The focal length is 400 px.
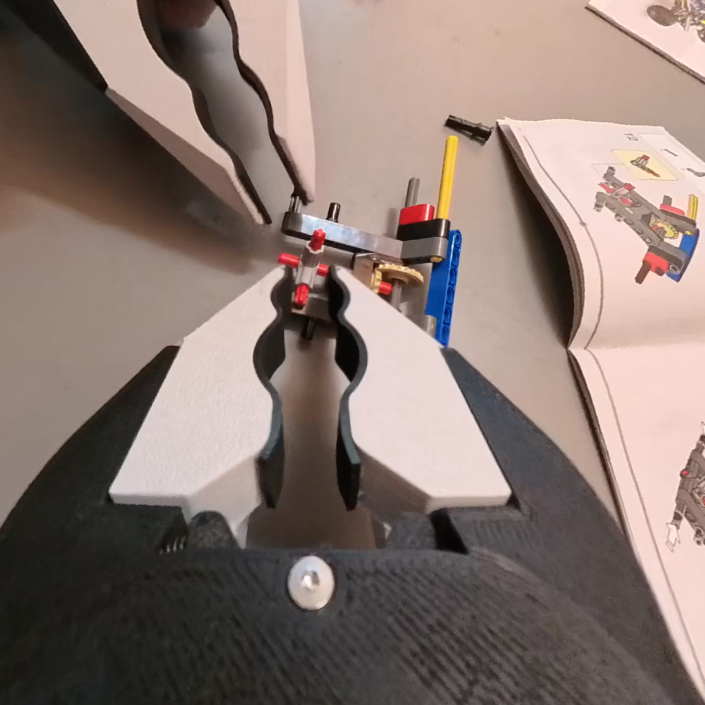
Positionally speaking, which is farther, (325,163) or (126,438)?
(325,163)

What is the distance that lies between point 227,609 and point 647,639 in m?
0.05

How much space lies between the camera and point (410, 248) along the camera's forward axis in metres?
0.16

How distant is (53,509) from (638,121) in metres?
0.32

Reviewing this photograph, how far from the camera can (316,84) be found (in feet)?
0.65

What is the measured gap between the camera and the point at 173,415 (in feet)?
0.25

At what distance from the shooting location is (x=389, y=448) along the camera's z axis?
0.244ft

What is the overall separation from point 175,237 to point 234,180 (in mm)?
51

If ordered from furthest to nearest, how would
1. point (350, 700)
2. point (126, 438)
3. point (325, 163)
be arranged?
point (325, 163) → point (126, 438) → point (350, 700)

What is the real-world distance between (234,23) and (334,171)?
0.08m

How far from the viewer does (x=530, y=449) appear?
7.7 cm

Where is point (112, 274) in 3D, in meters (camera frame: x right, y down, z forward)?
(-0.099, -0.033, 0.151)

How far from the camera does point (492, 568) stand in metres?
0.06

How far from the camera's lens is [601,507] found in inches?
2.76

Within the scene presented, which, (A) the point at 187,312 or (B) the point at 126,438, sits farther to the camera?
(A) the point at 187,312

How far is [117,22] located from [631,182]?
22.6cm

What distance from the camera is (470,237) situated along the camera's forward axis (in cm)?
19.2

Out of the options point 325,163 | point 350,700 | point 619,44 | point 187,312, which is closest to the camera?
point 350,700

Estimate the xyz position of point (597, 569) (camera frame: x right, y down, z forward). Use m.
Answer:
(0.033, 0.029, 0.063)

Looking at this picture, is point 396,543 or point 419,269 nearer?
point 396,543

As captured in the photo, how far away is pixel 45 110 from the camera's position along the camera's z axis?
161 millimetres

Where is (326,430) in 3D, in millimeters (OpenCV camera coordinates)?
(-11, 28, 155)

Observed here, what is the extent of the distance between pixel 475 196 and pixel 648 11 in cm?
21.7
